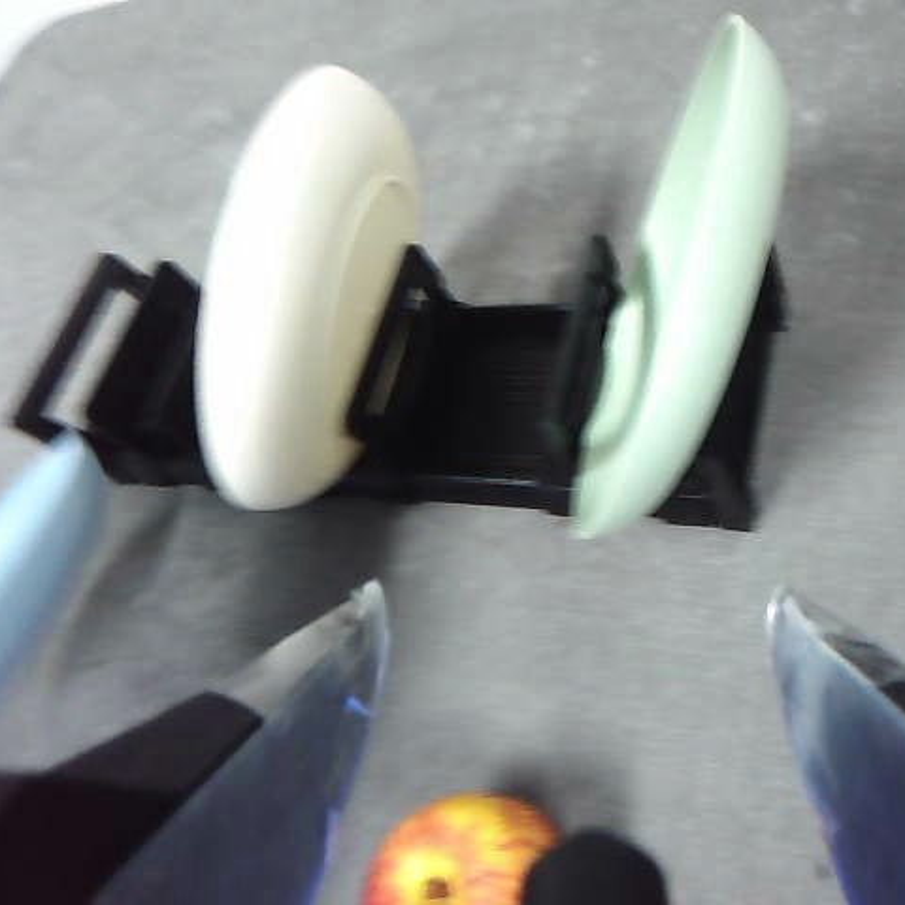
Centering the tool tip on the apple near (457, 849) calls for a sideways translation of 1.6 inches to the left.
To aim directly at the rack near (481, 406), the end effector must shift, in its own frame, down.
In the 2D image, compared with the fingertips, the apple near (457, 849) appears lower.
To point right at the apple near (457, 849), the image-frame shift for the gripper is down.
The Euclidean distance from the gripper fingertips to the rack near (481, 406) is 12.9 inches.
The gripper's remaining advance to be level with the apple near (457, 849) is 4.2 inches.
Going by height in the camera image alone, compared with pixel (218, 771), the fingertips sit higher.
